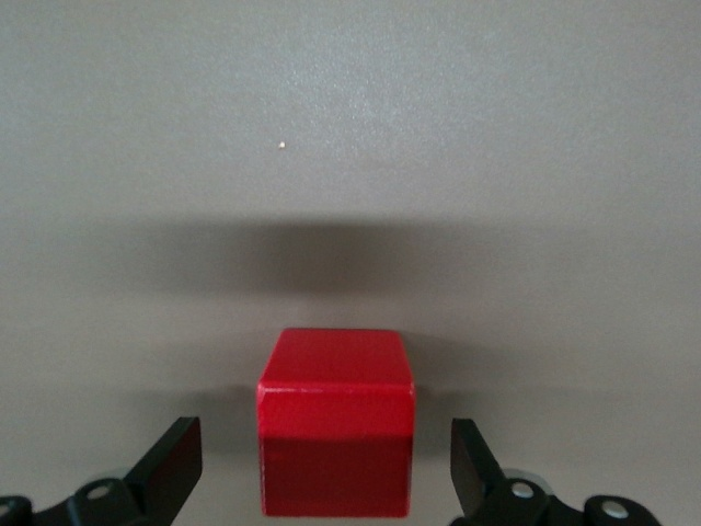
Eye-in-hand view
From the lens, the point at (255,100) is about 155 millimetres away.
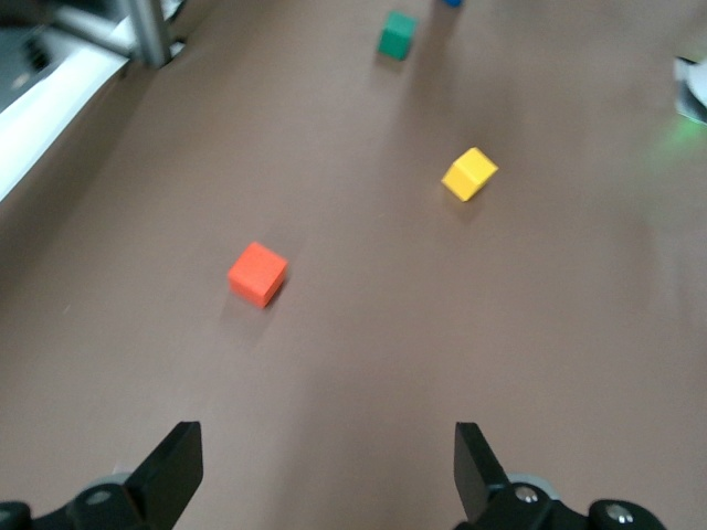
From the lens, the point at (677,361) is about 631 millimetres away.
